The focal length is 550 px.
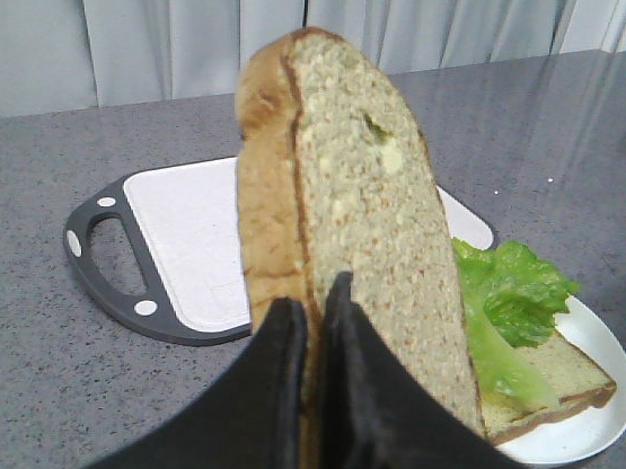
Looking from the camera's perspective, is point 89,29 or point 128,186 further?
point 89,29

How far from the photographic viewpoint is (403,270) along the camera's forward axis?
0.159 m

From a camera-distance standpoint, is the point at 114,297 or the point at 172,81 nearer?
the point at 114,297

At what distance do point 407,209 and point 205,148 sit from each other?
489mm

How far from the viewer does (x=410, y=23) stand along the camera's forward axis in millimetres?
840

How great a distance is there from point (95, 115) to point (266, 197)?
613mm

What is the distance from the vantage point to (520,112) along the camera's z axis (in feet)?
2.589

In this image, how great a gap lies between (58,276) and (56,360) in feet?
0.283

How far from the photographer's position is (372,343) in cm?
9.9

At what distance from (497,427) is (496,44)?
796mm

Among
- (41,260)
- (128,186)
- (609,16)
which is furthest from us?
(609,16)

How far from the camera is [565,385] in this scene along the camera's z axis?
35.7 centimetres

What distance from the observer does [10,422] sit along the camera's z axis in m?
0.333

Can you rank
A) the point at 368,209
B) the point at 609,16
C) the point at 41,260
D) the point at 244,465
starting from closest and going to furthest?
the point at 244,465 < the point at 368,209 < the point at 41,260 < the point at 609,16

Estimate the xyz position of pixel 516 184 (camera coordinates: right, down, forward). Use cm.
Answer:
(22.7, -5.6, 61.5)

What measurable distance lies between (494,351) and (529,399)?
34 mm

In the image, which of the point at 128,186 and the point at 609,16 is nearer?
the point at 128,186

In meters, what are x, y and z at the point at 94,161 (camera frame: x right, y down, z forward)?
(-0.228, -0.076, 0.581)

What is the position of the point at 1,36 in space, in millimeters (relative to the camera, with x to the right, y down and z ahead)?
(-334, -213, 596)

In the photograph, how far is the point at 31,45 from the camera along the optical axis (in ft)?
2.016

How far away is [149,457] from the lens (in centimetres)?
6.2

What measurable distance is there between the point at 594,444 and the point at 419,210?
0.251 metres

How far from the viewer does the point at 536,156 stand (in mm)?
678
